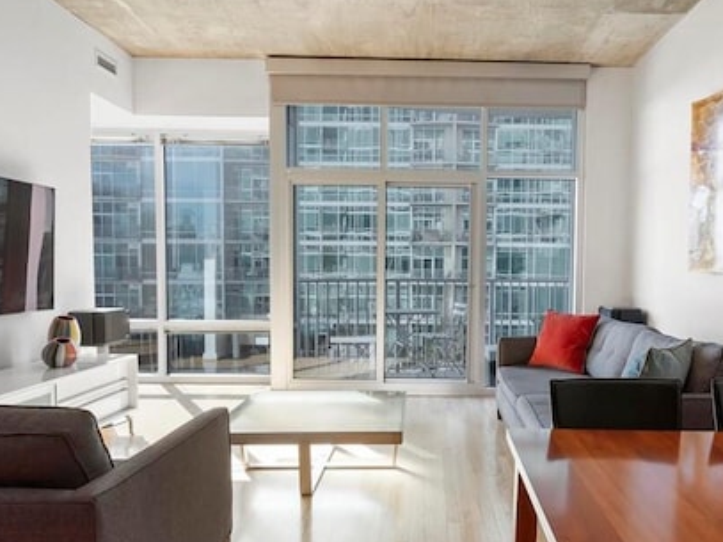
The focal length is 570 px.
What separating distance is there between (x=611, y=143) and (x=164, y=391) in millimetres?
4608

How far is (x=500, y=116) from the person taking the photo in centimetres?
508

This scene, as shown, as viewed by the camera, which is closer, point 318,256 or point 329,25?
point 329,25

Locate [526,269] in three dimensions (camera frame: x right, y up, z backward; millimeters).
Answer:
(1543, 16, -5166)

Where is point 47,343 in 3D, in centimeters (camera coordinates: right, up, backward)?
(-207, -50, -418)

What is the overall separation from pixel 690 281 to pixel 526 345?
127 cm

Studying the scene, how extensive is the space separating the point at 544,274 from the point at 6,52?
168 inches

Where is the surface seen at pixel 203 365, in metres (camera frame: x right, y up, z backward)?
(-1.52, -0.94, -5.92)

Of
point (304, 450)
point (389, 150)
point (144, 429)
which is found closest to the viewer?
point (304, 450)

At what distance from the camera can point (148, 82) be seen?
542 centimetres

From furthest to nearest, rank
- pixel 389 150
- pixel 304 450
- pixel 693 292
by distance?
pixel 389 150
pixel 693 292
pixel 304 450

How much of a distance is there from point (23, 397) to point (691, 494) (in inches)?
131

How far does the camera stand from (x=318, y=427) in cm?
300

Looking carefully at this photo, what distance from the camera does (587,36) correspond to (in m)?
4.30

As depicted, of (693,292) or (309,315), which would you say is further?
(309,315)

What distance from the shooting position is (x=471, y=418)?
172 inches

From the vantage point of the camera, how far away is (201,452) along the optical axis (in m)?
2.03

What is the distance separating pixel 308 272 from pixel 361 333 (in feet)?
2.44

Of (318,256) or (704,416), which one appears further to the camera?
(318,256)

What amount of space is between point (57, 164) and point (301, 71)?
6.56ft

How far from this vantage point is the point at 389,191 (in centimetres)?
523

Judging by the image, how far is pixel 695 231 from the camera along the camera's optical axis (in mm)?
3491

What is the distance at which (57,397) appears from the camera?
3.65m
